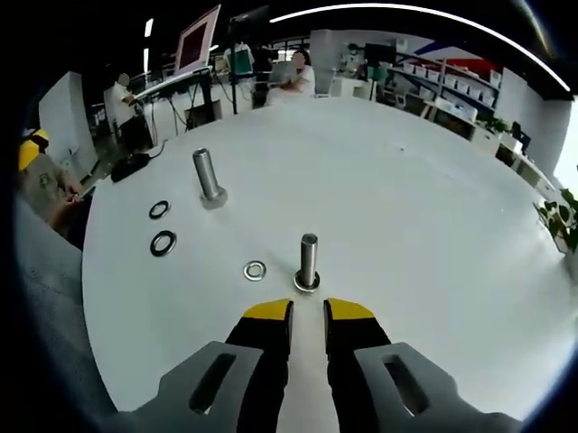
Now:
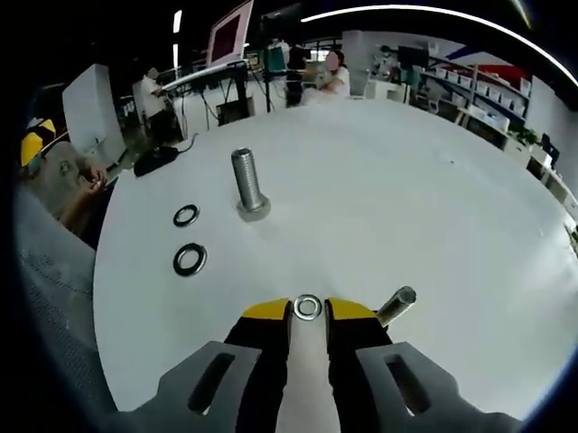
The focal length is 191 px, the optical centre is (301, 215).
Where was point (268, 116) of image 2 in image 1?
[234, 119]
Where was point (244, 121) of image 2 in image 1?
[210, 124]
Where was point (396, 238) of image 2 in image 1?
[335, 214]
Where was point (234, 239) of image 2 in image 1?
[198, 224]
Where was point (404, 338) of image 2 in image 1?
[342, 295]
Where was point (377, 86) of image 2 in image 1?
[343, 83]
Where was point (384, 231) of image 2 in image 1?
[323, 208]
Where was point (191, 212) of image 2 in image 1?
[163, 206]
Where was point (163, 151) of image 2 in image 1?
[136, 157]
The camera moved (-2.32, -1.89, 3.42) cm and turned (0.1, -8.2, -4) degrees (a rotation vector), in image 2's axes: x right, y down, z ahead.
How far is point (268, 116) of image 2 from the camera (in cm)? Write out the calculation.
Same point in image 1: (234, 119)
Lens distortion: too large to triangulate
Depth ≈ 47.1 cm
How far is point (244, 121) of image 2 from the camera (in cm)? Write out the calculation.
Same point in image 1: (210, 124)
Lens distortion: too large to triangulate
Depth ≈ 45.9 cm
